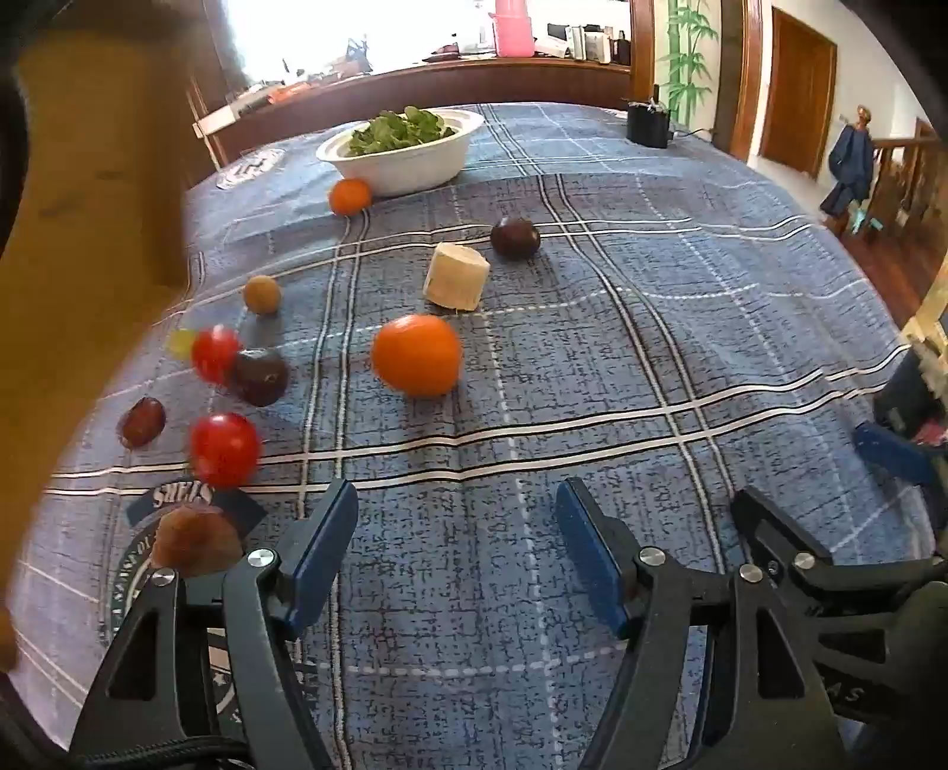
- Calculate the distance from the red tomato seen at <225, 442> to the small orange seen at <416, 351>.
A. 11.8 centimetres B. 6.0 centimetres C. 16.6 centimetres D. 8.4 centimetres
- D.
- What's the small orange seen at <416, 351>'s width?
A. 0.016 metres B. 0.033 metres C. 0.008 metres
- B.
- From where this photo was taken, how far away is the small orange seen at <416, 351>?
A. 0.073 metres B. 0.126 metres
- B.
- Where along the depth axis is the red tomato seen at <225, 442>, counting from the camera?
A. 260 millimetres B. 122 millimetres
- B.
